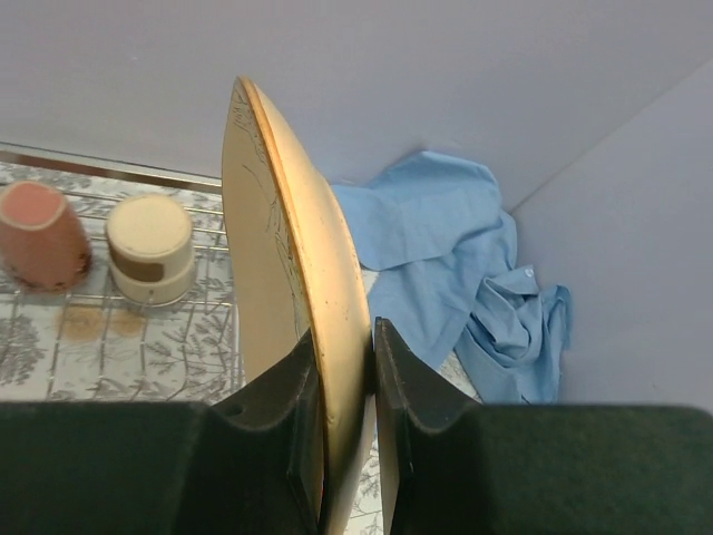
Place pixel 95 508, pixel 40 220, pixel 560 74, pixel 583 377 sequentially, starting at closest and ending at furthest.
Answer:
1. pixel 95 508
2. pixel 40 220
3. pixel 560 74
4. pixel 583 377

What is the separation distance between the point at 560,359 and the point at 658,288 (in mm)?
155

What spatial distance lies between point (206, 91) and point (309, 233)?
39.7cm

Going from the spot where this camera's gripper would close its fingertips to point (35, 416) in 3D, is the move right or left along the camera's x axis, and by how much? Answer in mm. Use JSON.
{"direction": "left", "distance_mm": 24}

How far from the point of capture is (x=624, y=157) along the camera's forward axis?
1.723 ft

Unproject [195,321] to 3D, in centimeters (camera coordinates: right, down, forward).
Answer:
(-16.6, 5.0, 44.8)

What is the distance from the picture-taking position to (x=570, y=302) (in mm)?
572

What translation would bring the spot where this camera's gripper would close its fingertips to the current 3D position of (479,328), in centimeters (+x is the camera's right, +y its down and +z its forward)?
(15.5, 5.1, 39.8)

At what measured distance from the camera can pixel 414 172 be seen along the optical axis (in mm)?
584

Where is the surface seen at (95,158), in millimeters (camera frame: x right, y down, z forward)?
(-296, -128, 491)

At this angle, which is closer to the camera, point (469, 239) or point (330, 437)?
point (330, 437)

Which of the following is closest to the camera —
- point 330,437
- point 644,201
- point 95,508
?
point 95,508

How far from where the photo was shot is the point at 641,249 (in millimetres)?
497

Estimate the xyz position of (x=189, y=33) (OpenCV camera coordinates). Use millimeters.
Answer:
(-149, -212, 386)

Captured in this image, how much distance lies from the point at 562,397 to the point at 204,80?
1.854 feet

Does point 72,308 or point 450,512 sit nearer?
point 450,512

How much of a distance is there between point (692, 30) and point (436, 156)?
280mm

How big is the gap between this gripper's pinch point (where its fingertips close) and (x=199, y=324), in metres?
0.34

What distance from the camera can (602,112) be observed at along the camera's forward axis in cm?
51.5

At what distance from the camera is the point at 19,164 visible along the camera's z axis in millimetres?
443

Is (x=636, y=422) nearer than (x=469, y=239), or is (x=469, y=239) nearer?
(x=636, y=422)

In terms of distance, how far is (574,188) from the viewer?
58.7 cm

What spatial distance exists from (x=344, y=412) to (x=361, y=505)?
0.38 metres

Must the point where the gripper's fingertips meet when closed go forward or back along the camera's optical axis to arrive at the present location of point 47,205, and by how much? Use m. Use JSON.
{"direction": "forward", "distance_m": 0.176}

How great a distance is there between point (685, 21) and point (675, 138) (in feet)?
0.38

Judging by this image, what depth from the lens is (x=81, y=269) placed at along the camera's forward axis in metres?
0.38

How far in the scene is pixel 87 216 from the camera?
44.8 cm
